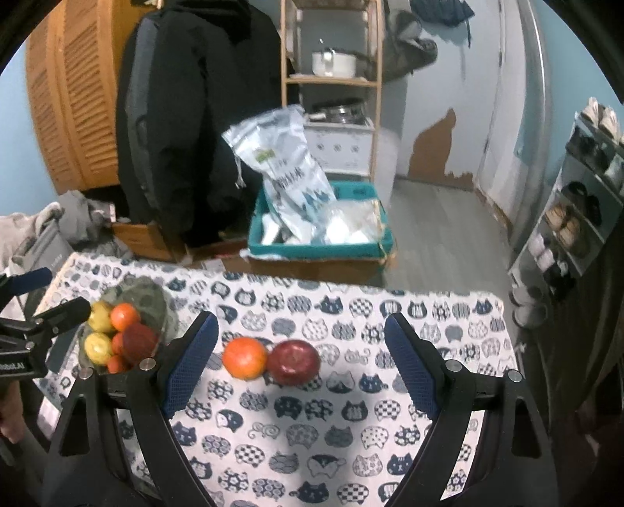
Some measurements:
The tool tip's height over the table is 24 cm.
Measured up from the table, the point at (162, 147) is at 18 cm.
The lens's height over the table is 37 cm.
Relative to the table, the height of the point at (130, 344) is 6 cm.
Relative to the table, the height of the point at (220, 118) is 20 cm.
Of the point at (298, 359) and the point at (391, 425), the point at (391, 425) is lower.
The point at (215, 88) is 28 cm above the table.
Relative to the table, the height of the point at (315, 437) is 0 cm.
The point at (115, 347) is 4 cm above the table.
